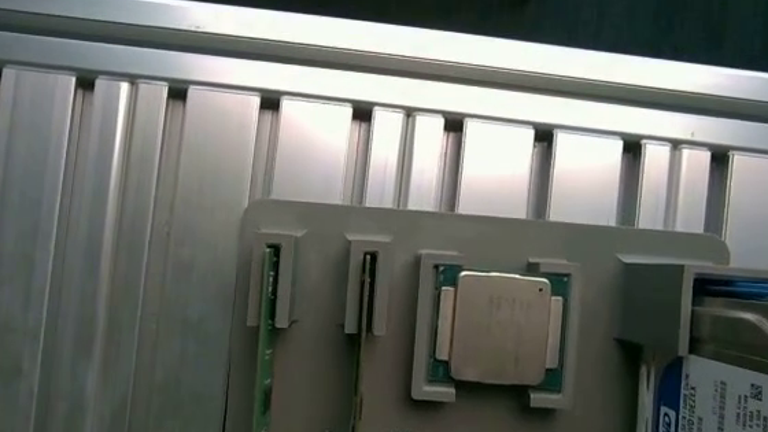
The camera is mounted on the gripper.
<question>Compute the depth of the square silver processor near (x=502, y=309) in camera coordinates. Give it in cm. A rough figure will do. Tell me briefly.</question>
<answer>Measured from the camera, the square silver processor near (x=502, y=309) is 21 cm away.</answer>
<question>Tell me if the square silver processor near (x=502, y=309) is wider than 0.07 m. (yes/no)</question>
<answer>No.</answer>
